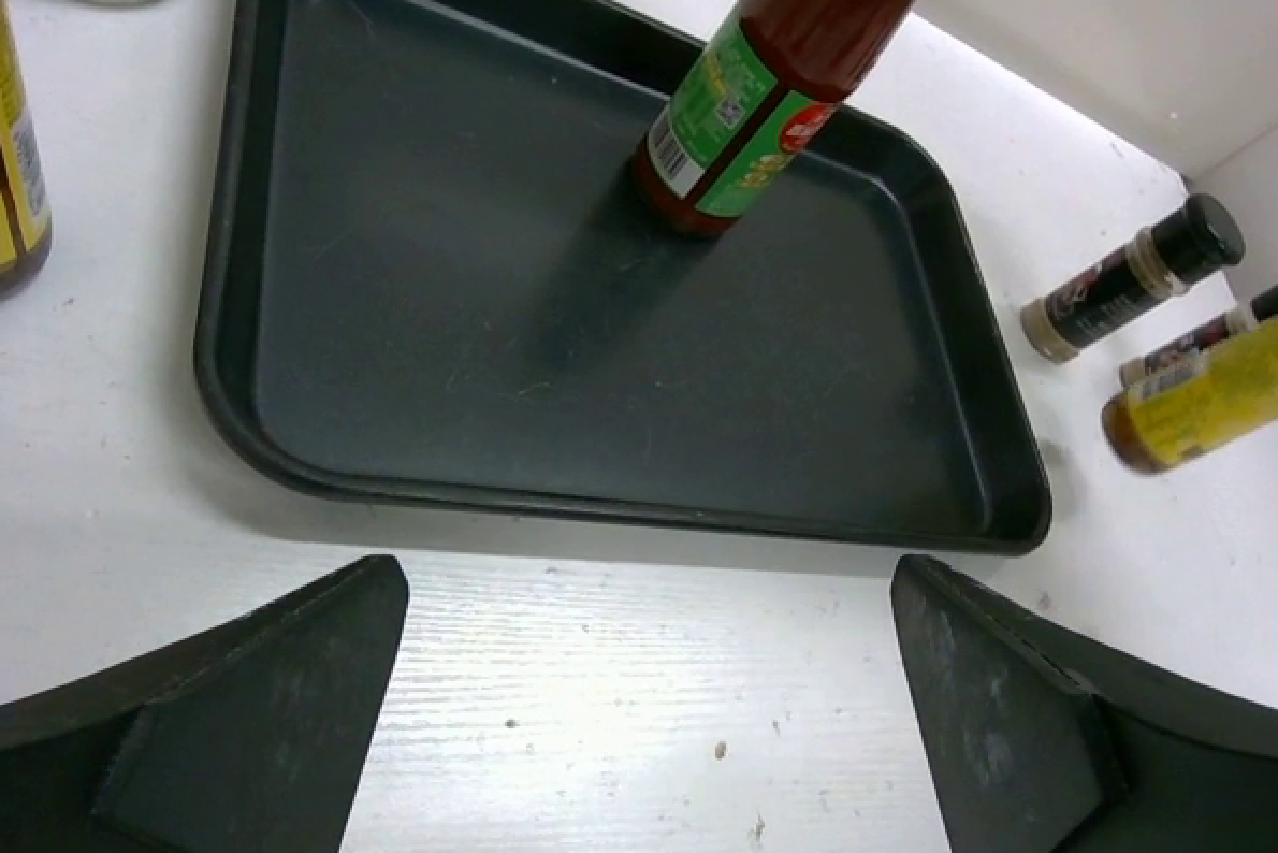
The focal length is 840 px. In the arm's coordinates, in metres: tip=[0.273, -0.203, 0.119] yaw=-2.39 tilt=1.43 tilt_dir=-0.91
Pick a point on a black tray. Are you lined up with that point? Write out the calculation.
Black tray: at (452, 314)
Where the gripper would land if lowered vertically: (446, 709)
Error right in the picture ~ -0.017 m
Error up in the picture ~ 0.128 m
Picture right, in the arm's axes = (cos(yaw), sin(yaw)) = (cos(-2.39), sin(-2.39)) = (-0.731, -0.683)
Picture up, in the arm's axes = (-sin(yaw), cos(yaw)) = (0.683, -0.731)
Move = error right * picture right + error up * picture up = -0.017 * (-0.731, -0.683) + 0.128 * (0.683, -0.731) = (0.100, -0.082) m
Target = tip + move = (0.273, -0.203) + (0.100, -0.082) = (0.373, -0.285) m
Distance to move = sqrt(0.100**2 + (-0.082)**2) = 0.129 m
Lined up (within 0.02 m)? 0.129 >= 0.02, so no
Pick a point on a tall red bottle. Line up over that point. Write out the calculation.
Tall red bottle: at (812, 20)
Where the gripper would land if lowered vertically: (446, 709)
Error right in the picture ~ 0.057 m
Error up in the picture ~ 0.207 m
Picture right, in the arm's axes = (cos(yaw), sin(yaw)) = (cos(-2.39), sin(-2.39)) = (-0.731, -0.683)
Picture up, in the arm's axes = (-sin(yaw), cos(yaw)) = (0.683, -0.731)
Move = error right * picture right + error up * picture up = 0.057 * (-0.731, -0.683) + 0.207 * (0.683, -0.731) = (0.100, -0.190) m
Target = tip + move = (0.273, -0.203) + (0.100, -0.190) = (0.373, -0.393) m
Distance to move = sqrt(0.100**2 + (-0.190)**2) = 0.215 m
Lined up before the move (within 0.02 m)? 0.215 >= 0.02, so no
